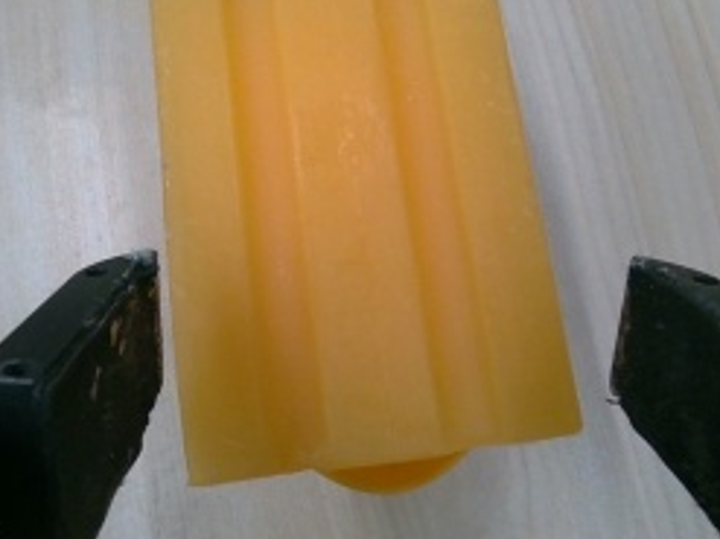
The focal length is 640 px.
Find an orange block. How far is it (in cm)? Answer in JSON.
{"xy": [371, 345], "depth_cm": 11.5}
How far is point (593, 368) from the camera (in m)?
0.198
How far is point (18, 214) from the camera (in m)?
0.210
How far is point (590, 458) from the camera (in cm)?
19.3
